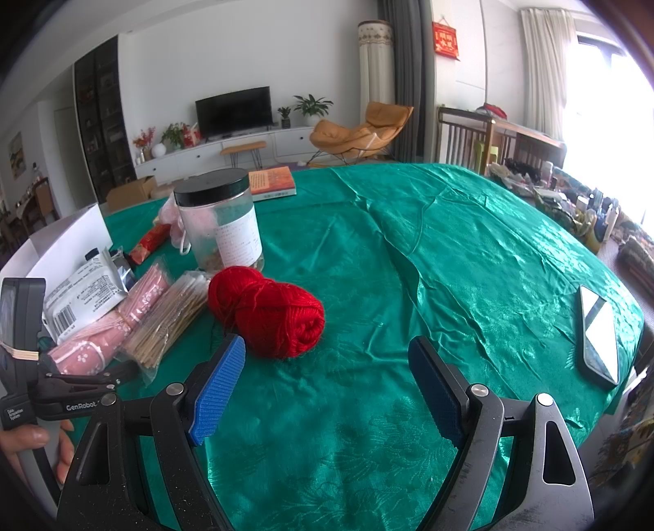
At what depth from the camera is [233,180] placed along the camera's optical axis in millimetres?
225

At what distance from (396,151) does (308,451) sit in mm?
2904

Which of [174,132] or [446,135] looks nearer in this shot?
[446,135]

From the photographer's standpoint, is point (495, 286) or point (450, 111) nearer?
point (495, 286)

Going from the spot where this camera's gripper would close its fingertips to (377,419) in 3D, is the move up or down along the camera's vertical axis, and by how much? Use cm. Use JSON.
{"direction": "down", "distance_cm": 7.0}

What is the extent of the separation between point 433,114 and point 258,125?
1887 mm

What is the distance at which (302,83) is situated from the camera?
2293 mm

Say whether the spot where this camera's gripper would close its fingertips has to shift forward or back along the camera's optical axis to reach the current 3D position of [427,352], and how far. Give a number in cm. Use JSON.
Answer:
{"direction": "back", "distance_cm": 3.6}

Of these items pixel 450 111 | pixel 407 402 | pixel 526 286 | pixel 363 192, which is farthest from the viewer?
pixel 450 111

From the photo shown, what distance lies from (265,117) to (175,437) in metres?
3.05

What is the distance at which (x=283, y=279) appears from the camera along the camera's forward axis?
28.6cm

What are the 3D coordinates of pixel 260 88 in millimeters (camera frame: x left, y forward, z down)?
(699, 2233, -2032)

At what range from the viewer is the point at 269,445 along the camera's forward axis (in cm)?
14.2

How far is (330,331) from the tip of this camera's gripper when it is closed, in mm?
98

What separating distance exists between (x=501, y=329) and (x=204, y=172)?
304.6 centimetres

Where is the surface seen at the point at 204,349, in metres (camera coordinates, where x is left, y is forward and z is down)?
(0.110, 0.209, 0.074)

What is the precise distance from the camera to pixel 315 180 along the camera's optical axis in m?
0.55

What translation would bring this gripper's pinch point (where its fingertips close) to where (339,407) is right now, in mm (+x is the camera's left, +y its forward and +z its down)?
(-10, 37, 64)

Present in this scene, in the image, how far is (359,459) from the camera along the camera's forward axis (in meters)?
0.13

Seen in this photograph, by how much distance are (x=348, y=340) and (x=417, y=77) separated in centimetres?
269.5

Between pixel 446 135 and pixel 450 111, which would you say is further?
pixel 446 135

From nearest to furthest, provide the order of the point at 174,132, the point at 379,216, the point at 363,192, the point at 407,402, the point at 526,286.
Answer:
the point at 407,402, the point at 526,286, the point at 379,216, the point at 363,192, the point at 174,132

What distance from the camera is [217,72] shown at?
200.4 cm

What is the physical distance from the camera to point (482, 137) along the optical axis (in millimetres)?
1686

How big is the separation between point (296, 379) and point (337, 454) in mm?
69

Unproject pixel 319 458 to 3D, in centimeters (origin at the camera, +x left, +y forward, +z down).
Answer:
(0.2, 13.5, 12.6)

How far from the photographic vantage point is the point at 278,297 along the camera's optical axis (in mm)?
182
